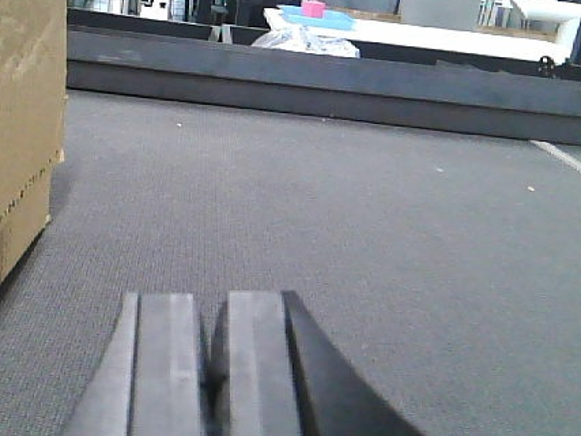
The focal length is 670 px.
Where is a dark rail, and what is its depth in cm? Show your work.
Position in the image: (344, 86)
Edge pixels: (352, 118), (359, 59)
Size in the image = √((359 - 352)² + (118 - 59)²) = 59 px
Real size ≈ 8.0 cm
Depth = focal length × real size / size in the image = 670 × 8.0 / 59 = 90.8 cm
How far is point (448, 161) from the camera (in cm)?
78.3
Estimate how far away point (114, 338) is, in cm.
9.9
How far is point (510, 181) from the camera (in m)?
0.741
